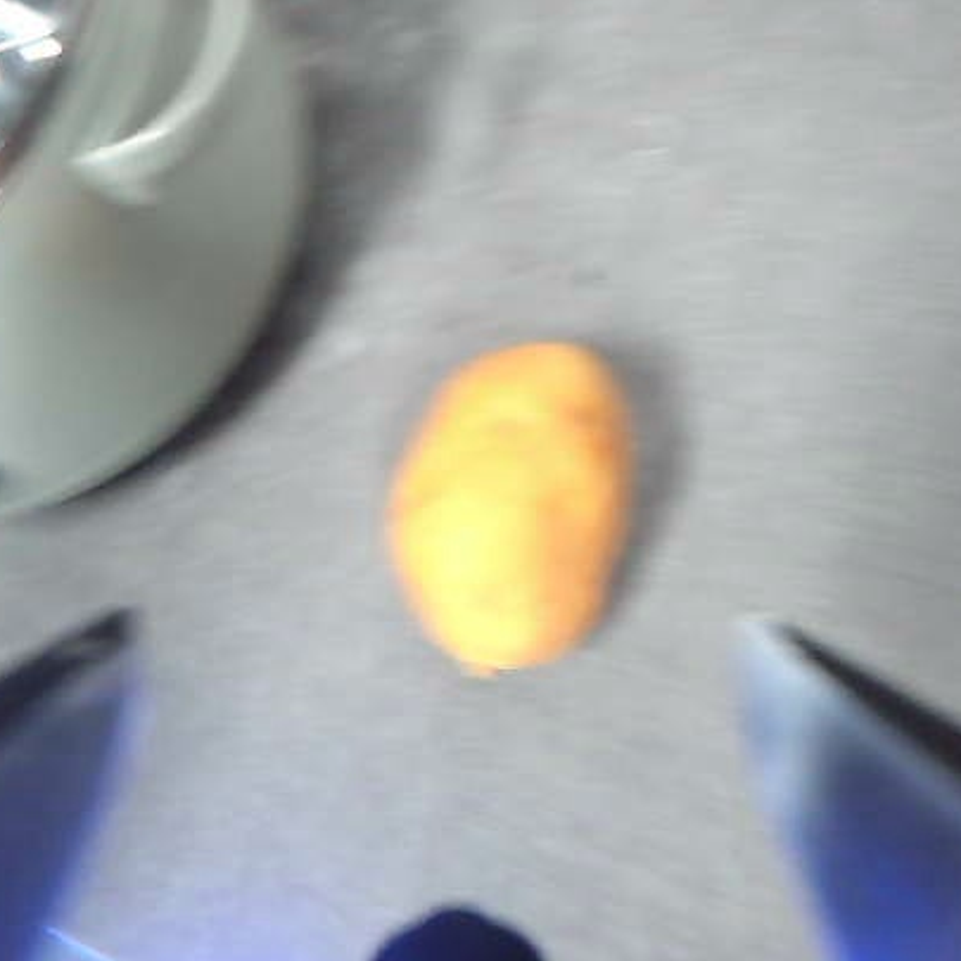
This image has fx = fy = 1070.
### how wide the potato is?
Something like 3 in.

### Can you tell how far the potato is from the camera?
Its depth is about 11 in.

